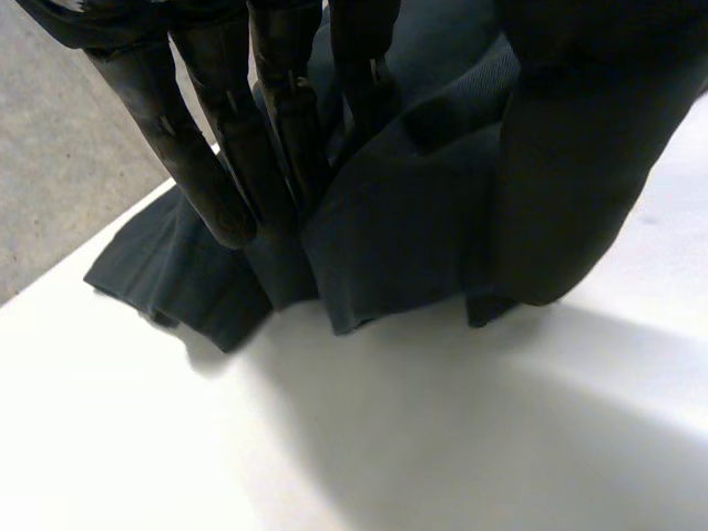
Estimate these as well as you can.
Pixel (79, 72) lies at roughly 51 centimetres from the camera.
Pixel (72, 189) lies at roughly 53 centimetres from the camera.
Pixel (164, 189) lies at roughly 57 centimetres from the camera.
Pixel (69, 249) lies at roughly 54 centimetres from the camera.
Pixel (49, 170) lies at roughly 51 centimetres from the camera.
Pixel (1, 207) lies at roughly 49 centimetres from the camera.
